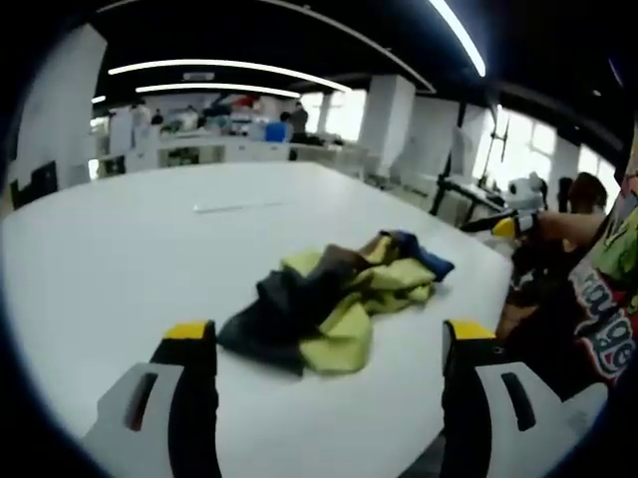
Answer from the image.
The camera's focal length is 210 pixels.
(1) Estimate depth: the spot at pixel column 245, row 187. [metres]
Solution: 0.635 m or so.
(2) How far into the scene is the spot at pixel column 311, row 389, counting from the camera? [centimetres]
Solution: Estimated at 15.9 cm.
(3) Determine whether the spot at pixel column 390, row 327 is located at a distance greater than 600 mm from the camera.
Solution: nope
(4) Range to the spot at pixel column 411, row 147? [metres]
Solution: Estimated at 4.332 m.
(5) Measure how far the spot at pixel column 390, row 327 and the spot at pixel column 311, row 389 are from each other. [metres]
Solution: Best guess: 0.132 m.
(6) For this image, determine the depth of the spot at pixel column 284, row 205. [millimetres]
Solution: Somewhere near 551 mm.
